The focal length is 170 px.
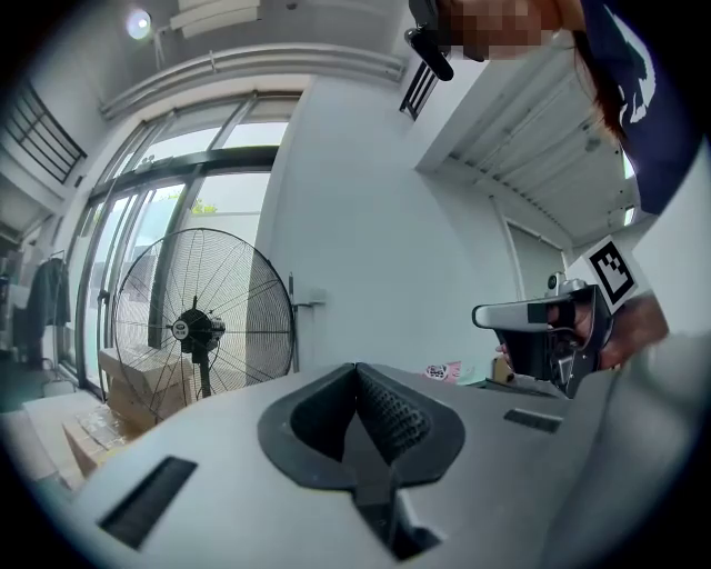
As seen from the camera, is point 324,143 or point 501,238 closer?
point 324,143

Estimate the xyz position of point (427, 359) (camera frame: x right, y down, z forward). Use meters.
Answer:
(0.475, 0.513, 1.001)

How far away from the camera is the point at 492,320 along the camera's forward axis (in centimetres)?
13.8

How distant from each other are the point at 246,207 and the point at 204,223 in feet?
1.285

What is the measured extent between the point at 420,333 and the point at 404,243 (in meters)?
0.607

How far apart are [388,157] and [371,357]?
1.527m

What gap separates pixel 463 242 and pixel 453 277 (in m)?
0.346

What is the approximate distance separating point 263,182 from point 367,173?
917mm

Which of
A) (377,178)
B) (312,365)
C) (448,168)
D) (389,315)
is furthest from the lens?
(448,168)

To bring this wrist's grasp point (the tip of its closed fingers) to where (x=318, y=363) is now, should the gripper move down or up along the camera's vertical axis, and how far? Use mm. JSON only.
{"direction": "down", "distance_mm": 397}

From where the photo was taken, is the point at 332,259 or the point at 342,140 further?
the point at 342,140

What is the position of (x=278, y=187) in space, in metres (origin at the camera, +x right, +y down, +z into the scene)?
(-0.503, -0.622, 0.964)

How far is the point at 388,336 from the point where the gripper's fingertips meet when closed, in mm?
922

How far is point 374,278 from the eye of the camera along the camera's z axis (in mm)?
1010

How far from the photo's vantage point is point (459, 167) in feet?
4.694

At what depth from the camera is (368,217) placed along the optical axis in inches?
42.17

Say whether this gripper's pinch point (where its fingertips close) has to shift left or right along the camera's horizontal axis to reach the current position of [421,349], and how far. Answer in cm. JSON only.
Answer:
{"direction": "right", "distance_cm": 42.2}

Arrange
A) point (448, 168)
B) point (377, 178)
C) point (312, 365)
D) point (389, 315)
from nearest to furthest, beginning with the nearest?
point (312, 365) < point (389, 315) < point (377, 178) < point (448, 168)

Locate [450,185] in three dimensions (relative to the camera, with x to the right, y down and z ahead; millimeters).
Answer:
(899, -913, 1332)

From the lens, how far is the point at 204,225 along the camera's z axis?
1.096 meters

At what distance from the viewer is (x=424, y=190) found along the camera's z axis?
1235 mm

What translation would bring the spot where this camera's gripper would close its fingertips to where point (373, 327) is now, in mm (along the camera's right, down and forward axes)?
(102, 213, 849)

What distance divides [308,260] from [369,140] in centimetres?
120.4

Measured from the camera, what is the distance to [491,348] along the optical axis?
114.4cm

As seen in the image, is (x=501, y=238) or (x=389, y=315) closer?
(x=389, y=315)

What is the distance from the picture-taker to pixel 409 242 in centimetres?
111.0

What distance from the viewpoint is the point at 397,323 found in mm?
994
